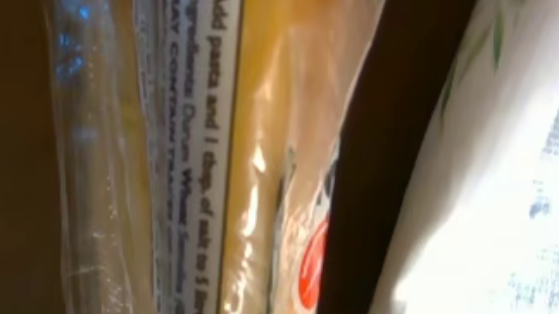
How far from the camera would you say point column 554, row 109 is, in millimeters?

144 millimeters

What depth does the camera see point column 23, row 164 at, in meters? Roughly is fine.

0.15 meters

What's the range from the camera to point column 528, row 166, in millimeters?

151 millimeters

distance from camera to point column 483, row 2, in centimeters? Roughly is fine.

16 centimeters

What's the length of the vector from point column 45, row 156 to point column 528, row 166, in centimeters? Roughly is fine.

13 centimeters

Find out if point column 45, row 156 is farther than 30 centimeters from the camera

no

